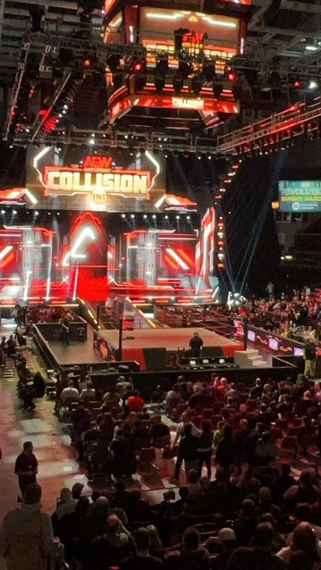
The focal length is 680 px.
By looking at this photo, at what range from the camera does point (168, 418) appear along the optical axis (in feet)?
45.9

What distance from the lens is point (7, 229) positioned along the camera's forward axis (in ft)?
98.5

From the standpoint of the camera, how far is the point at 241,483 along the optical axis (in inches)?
299

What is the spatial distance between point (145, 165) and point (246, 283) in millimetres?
7694

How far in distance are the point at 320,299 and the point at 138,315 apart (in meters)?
7.51

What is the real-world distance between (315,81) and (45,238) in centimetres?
1845

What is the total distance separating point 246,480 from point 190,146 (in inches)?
878

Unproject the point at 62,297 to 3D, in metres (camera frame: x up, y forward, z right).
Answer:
(-0.50, 30.85, -4.41)

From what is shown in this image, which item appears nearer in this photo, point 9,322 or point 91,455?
point 91,455

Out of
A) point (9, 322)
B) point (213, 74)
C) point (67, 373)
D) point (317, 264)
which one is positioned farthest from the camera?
point (317, 264)

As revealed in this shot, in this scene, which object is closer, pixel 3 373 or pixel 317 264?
pixel 3 373

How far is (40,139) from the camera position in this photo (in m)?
26.1

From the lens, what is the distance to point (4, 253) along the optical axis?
99.3 feet

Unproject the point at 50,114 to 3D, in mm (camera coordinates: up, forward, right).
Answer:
(4778, 18776, -3084)

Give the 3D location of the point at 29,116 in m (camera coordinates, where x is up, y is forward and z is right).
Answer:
(5.08, 20.19, -3.93)

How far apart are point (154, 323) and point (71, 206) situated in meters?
7.87

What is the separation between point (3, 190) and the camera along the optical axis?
2860cm

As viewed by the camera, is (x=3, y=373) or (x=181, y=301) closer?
(x=3, y=373)

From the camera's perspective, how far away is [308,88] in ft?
48.9

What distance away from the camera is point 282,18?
45.9 ft

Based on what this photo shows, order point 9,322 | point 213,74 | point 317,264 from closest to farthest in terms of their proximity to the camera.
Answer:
point 213,74 → point 9,322 → point 317,264

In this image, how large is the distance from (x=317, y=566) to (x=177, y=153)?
87.7 ft

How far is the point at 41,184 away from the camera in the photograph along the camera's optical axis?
28.5 meters
